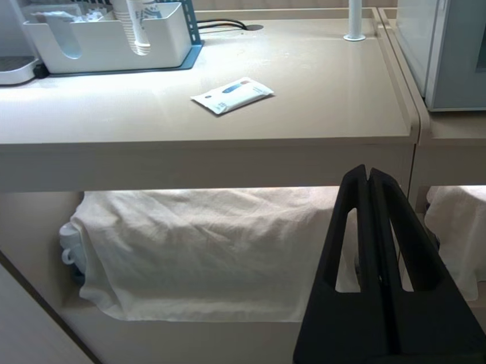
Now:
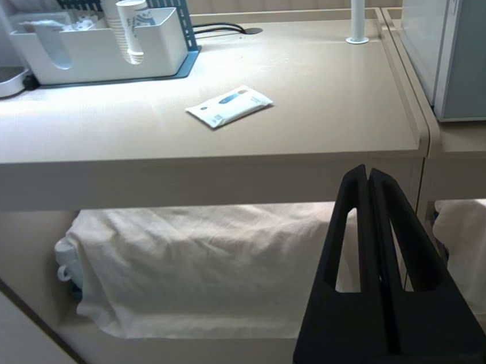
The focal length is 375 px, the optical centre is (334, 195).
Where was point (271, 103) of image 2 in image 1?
[272, 93]
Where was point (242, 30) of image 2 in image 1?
[244, 26]
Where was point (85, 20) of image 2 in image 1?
[95, 12]
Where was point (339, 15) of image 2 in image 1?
[337, 13]
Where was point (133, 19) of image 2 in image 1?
[141, 11]
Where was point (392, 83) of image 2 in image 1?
[387, 77]
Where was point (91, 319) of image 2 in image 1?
[93, 302]
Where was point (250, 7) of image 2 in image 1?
[251, 4]
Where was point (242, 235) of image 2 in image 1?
[241, 222]
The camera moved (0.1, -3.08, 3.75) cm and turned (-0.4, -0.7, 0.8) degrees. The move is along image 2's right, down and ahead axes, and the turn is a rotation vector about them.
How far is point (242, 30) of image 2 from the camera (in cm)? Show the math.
Match in image 1: (244, 26)
Lens distortion: small
Corrected for the turn = (244, 26) rotated by (0.4, 0.7, -0.8) degrees = (246, 25)
Disparity in y = 25 - 30 = -5 px, too small to triangulate
Depth by eye ≈ 101.4 cm
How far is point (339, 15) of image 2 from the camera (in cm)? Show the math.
Match in image 1: (337, 13)
Lens distortion: small
Corrected for the turn = (337, 13) rotated by (0.4, 0.7, -0.8) degrees = (339, 10)
Disparity in y = 10 - 15 = -5 px, too small to triangulate
Depth by eye ≈ 106.2 cm
